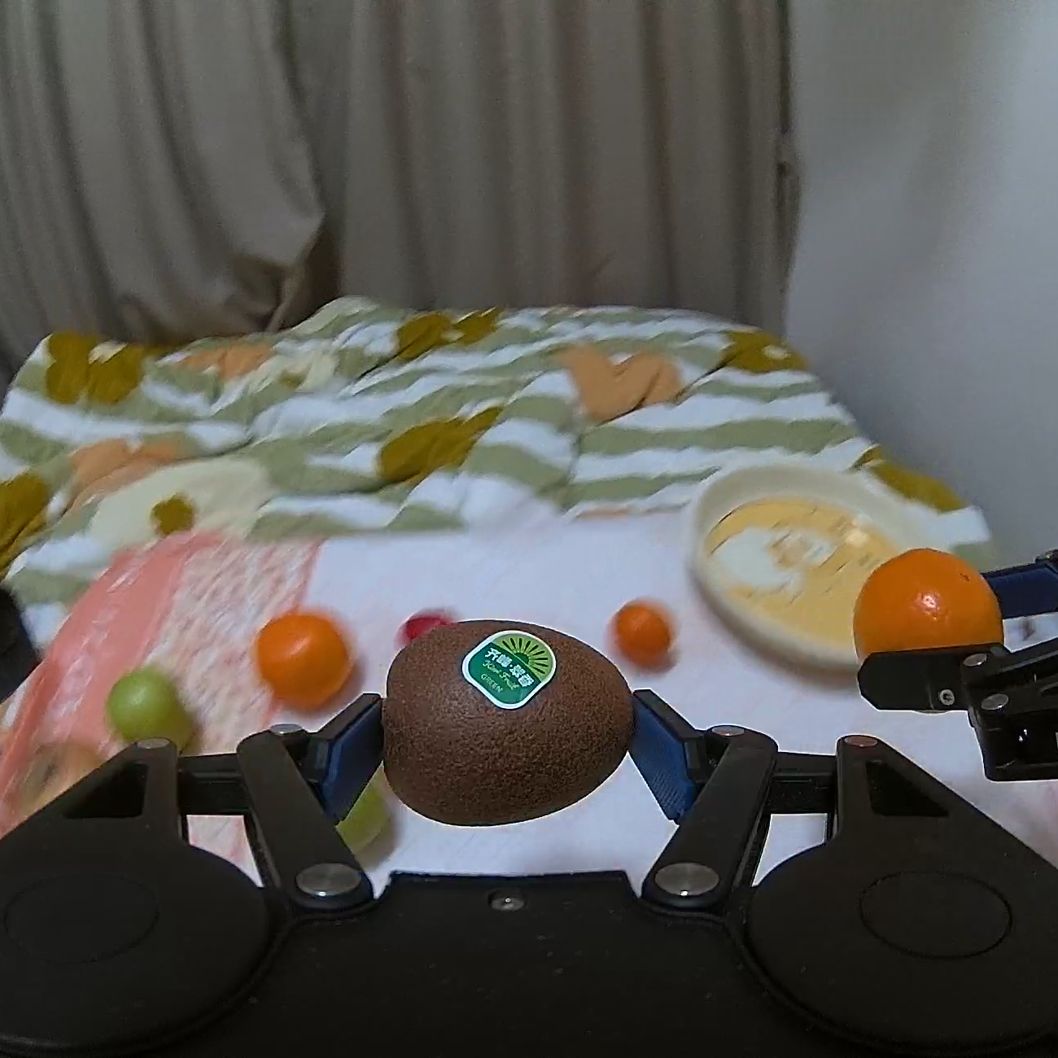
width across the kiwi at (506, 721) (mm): 57
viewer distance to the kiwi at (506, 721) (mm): 125
